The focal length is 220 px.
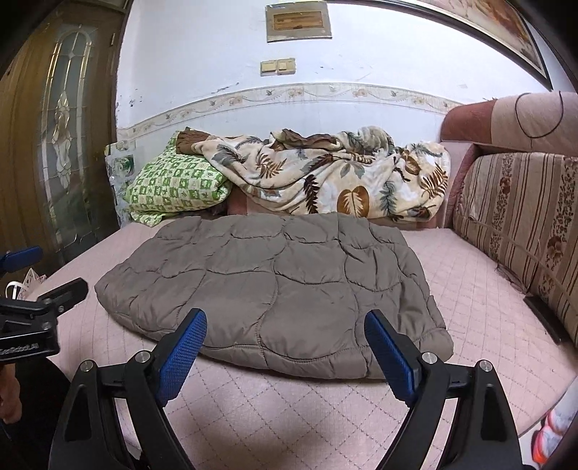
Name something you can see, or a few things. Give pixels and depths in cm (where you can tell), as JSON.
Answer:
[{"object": "green checked pillow", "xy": [173, 188], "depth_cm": 73.6}, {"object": "striped floral sofa cushion", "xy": [523, 216]}, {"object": "white wall", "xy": [216, 65], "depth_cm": 83.4}, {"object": "leaf-print blanket", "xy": [325, 180], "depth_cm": 72.5}]

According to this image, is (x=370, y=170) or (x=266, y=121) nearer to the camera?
(x=370, y=170)

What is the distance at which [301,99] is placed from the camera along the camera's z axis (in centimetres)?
87.1

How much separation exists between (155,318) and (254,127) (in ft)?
3.260

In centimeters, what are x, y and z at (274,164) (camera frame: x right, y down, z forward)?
(-4.0, -32.0, 79.6)

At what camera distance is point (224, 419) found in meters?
0.177

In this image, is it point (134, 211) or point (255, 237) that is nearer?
point (255, 237)

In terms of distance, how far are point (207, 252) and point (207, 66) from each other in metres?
1.156

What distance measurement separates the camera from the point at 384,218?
0.685 metres

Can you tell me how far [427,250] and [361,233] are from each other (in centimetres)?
30.4

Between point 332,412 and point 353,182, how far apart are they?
67.6 cm

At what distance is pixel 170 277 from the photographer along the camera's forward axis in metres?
0.292

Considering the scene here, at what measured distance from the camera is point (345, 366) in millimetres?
189

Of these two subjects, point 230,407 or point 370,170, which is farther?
point 370,170

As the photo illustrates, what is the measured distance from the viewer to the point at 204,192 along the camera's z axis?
716mm

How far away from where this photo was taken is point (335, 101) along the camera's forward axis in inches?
33.49

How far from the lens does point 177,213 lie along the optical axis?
86.7cm

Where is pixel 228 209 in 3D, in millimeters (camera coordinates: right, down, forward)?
(-222, -155, 846)
